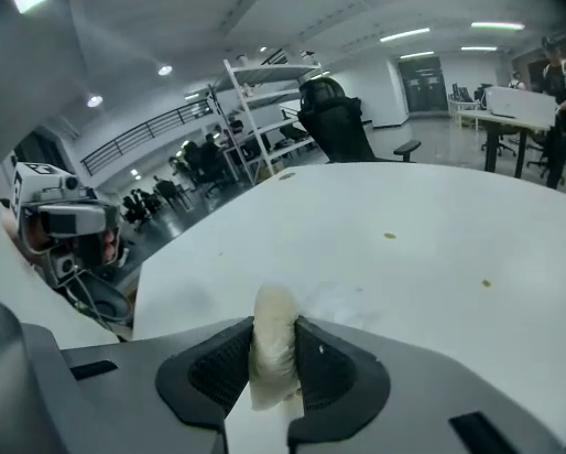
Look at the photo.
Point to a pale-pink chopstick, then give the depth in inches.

I don't see the pale-pink chopstick anywhere in the frame.

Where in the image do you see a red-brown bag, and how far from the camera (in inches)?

The camera can't see the red-brown bag from here.

